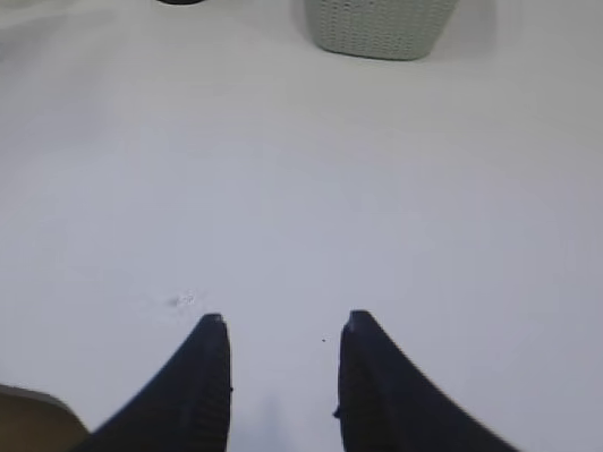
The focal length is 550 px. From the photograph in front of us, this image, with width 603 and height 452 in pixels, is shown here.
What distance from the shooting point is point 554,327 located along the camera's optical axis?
369 millimetres

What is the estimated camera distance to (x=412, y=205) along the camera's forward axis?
0.429m

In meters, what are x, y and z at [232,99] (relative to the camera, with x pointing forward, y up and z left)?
(0.499, 0.115, 0.062)

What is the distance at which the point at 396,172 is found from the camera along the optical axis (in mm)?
449

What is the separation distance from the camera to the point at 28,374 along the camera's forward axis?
13.30 inches

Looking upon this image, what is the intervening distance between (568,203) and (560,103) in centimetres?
12.1

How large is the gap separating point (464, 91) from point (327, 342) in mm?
287

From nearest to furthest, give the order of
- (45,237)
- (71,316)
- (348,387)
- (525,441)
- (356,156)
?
(348,387), (525,441), (71,316), (45,237), (356,156)

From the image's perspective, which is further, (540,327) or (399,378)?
(540,327)

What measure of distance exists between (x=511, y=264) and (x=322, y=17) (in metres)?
0.280

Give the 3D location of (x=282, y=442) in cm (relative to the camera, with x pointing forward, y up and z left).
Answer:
(32.0, -12.3, 1.1)

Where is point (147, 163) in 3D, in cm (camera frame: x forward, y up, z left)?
(44.6, 5.0, 12.4)

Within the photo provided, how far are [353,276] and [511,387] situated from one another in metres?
0.118

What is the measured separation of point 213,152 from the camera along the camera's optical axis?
1.499 ft

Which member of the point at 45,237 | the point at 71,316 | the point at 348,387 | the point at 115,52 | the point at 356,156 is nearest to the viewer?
the point at 348,387

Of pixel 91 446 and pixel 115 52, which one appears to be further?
pixel 115 52

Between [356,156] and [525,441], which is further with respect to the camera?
[356,156]

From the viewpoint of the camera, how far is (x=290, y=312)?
0.369m

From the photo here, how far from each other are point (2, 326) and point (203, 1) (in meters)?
0.398

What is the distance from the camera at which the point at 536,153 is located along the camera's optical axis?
46.8 cm

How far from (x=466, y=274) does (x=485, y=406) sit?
0.299 ft

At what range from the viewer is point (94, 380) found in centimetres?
33.8

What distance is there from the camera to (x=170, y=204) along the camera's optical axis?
0.422 meters
